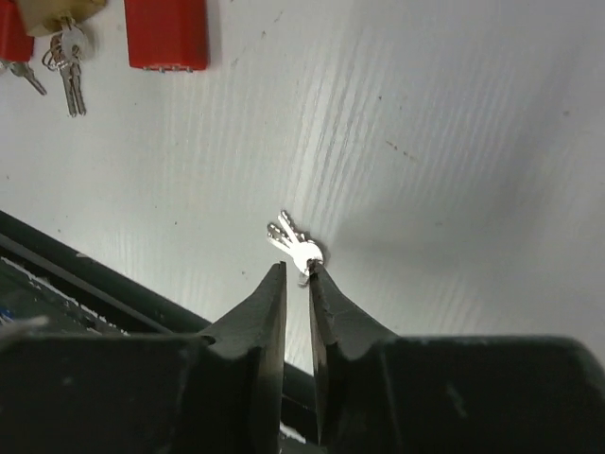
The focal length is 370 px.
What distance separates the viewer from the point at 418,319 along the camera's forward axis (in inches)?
6.51

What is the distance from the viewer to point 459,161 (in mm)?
138

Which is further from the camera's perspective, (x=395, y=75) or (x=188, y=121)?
(x=188, y=121)

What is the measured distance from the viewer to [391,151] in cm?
14.8

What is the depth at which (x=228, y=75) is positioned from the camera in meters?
0.169

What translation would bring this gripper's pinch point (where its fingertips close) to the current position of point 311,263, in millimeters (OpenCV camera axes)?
(6, 0, 28)

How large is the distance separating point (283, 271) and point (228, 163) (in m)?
0.075

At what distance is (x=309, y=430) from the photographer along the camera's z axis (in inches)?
8.55

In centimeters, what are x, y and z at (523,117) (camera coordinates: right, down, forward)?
(7.6, -3.8, 12.6)

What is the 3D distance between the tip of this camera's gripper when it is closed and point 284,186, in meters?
0.044

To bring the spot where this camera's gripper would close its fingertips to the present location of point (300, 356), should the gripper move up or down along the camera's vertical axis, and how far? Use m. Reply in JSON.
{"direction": "down", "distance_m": 0.053}

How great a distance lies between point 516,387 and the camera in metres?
0.032

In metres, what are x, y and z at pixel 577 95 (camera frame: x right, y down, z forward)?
(0.088, -0.043, 0.118)

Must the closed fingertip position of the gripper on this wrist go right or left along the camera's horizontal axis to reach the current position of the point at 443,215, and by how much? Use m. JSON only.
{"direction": "right", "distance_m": 0.058}

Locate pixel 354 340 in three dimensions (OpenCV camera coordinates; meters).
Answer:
(0.011, 0.023, 0.075)

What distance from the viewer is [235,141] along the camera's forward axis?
178mm

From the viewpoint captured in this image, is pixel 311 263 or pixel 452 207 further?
pixel 311 263

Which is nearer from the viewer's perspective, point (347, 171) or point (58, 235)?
point (347, 171)

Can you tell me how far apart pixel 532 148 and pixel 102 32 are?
211 millimetres

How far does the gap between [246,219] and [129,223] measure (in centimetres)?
8.9

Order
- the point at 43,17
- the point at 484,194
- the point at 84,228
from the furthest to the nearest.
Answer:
the point at 84,228 > the point at 43,17 > the point at 484,194

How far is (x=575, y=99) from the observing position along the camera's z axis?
0.118 metres

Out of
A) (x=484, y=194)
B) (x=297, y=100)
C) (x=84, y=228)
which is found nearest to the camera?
(x=484, y=194)

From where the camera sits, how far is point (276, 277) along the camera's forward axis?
123 mm

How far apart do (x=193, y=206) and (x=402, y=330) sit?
12.6 cm

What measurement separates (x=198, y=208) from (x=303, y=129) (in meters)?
0.077

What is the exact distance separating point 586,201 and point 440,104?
6.0 cm
